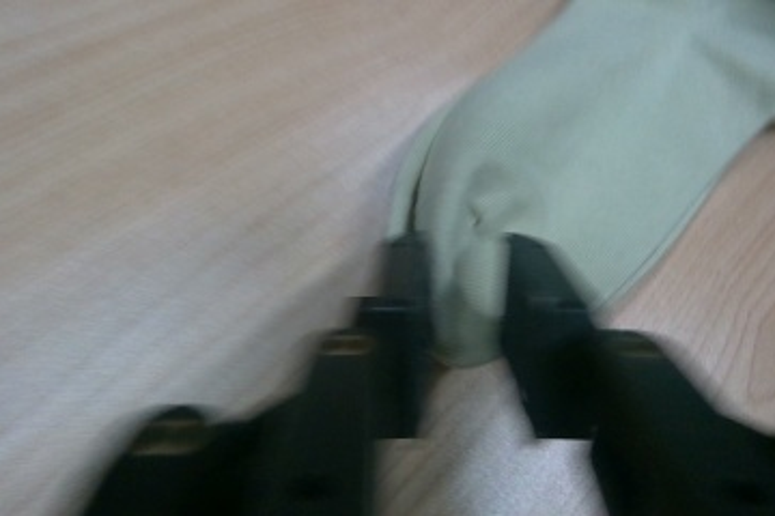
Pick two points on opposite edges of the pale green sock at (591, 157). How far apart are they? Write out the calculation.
True span ≈ 7.5 cm
Endpoints: (510, 60), (666, 246)
Span in the image = √((666 - 510)² + (246 - 60)²) = 243 px
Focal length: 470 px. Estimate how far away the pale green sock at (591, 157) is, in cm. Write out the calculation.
Distance from the camera = focal length · true span / span in the image = 470 · 7.5 / 243 = 14.5 cm
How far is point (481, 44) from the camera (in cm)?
16.3
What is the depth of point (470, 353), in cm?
10.0
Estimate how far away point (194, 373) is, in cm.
11.2
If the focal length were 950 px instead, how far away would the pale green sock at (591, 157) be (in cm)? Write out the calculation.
Distance from the camera = focal length · true span / span in the image = 950 · 7.5 / 243 = 29.3 cm
